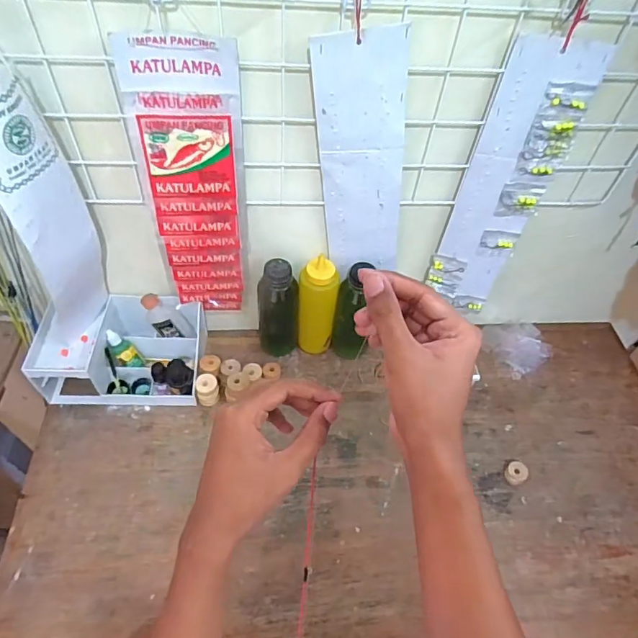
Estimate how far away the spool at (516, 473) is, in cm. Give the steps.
Edge pixels: (503, 473), (529, 473)
Actual size ≈ 3.8 cm
Apparent size = 529 − 503 = 26 px
Focal length ≈ 480 px
Depth = focal length × actual size ÷ apparent size = 480 × 3.8 ÷ 26 = 70.2 cm
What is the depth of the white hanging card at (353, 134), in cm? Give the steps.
Edge pixels: (345, 32), (345, 274)
Actual size ≈ 29.8 cm
Apparent size = 274 − 32 = 242 px
Depth = focal length × actual size ÷ apparent size = 480 × 29.8 ÷ 242 = 59.1 cm
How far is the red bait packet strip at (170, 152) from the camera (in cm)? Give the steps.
Edge pixels: (172, 33), (186, 303)
Actual size ≈ 34.3 cm
Apparent size = √((186 − 172)² + (303 − 33)²) = 270 px
Depth = focal length × actual size ÷ apparent size = 480 × 34.3 ÷ 270 = 61.0 cm
